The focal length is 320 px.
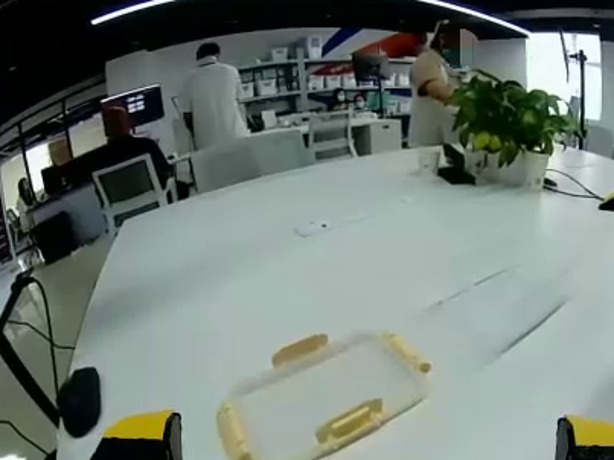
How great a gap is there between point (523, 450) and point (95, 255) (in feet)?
13.573

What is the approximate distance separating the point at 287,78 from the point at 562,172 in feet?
19.515

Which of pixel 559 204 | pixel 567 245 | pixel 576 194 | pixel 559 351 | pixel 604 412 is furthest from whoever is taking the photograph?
pixel 576 194

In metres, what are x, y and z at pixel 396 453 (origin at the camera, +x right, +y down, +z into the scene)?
(0.064, 0.174, 0.201)

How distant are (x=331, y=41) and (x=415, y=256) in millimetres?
6735

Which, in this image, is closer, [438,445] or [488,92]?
[438,445]

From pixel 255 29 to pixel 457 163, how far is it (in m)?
6.176

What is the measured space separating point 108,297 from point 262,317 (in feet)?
1.166

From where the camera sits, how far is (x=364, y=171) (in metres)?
1.063

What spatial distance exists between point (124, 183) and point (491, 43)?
7.286m

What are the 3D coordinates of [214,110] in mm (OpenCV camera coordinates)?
(-770, -956, 2389)

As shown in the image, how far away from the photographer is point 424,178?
89.7cm

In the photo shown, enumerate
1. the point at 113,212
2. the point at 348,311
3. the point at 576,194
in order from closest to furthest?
the point at 348,311
the point at 576,194
the point at 113,212

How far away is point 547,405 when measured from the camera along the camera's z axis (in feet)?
0.639

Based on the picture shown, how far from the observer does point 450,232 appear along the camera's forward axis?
54.9cm

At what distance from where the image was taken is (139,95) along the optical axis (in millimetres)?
2877

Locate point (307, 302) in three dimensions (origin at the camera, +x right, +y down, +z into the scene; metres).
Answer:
(-0.001, 0.095, 0.418)

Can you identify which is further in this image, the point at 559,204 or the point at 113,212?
the point at 113,212

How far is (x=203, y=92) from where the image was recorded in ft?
7.611

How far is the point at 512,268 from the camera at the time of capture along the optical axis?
1.330 feet

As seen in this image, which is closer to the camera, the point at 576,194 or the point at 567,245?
the point at 567,245

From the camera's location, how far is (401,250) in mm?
510

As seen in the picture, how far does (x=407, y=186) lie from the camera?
843 millimetres
